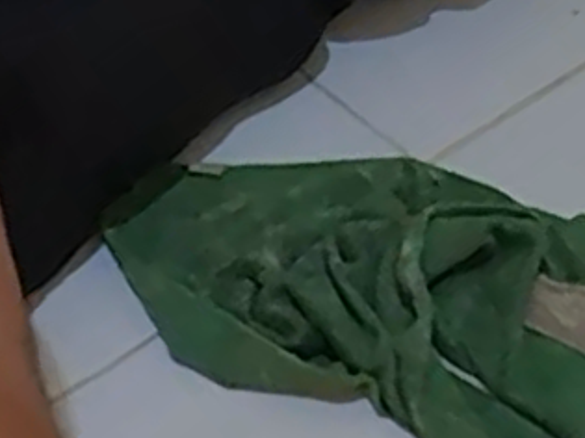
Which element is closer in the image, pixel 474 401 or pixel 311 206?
pixel 474 401

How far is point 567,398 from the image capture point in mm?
544

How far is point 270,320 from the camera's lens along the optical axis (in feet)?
1.852

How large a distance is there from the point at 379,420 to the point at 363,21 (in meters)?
0.294

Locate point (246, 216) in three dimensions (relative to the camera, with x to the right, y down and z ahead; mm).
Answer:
(-25, -1, 637)

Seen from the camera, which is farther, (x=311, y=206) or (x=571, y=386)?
(x=311, y=206)

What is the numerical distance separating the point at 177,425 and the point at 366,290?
113 mm

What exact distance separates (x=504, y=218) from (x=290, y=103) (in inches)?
7.46

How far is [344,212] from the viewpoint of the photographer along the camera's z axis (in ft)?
2.053

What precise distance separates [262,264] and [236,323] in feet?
0.132

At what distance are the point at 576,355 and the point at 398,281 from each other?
92 mm

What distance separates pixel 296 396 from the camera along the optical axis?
1.857 feet

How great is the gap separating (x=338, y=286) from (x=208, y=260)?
70mm

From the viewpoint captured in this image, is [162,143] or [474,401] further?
[162,143]

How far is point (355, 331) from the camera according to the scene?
568mm

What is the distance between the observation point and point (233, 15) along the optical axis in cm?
63.0

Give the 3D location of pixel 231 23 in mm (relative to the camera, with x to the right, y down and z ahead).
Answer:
(-32, -103, 630)

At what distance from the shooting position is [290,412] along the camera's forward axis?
563 millimetres

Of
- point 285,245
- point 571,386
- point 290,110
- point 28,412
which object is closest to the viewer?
point 28,412

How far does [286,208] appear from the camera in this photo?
642 mm

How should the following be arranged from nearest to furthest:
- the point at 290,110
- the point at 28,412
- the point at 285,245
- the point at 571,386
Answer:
the point at 28,412, the point at 571,386, the point at 285,245, the point at 290,110

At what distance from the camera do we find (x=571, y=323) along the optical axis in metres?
0.555

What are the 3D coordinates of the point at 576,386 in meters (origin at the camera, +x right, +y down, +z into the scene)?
(0.132, 0.078, 0.544)
